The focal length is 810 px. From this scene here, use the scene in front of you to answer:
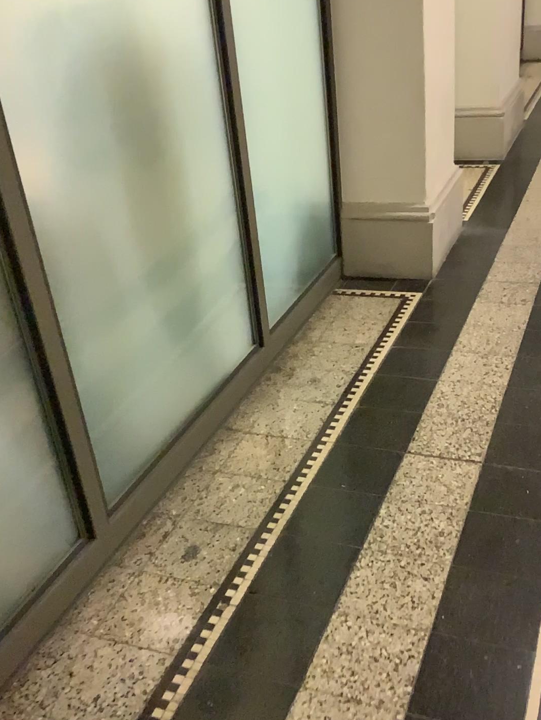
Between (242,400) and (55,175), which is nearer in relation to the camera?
(55,175)

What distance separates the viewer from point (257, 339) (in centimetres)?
269

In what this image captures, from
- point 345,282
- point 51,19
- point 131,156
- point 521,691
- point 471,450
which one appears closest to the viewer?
point 521,691

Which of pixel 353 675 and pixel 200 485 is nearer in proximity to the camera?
pixel 353 675

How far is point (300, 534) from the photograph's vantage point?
191 centimetres

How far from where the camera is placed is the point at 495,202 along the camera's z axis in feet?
13.0

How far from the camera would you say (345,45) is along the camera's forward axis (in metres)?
2.97

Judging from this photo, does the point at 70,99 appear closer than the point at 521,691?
No

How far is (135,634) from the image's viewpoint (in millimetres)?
1672

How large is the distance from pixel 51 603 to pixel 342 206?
6.70 ft

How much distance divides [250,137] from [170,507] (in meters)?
1.11

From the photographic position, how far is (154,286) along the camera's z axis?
2037 mm

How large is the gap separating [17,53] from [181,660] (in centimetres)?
119

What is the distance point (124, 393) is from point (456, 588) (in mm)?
881

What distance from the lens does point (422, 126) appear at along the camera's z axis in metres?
3.03

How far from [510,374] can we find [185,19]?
136 centimetres

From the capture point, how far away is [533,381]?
2.41m

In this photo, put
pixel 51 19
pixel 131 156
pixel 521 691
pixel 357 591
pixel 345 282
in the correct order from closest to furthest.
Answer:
pixel 521 691 → pixel 51 19 → pixel 357 591 → pixel 131 156 → pixel 345 282

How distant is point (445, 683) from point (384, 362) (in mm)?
1296

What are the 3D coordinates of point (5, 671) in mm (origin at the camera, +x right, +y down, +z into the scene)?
(-516, 609, 1576)

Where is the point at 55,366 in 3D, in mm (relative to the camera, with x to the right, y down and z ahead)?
(-436, 14, 1663)

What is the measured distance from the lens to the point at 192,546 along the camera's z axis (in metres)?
1.92

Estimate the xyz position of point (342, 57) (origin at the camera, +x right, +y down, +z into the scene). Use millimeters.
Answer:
(261, -1100, 2995)
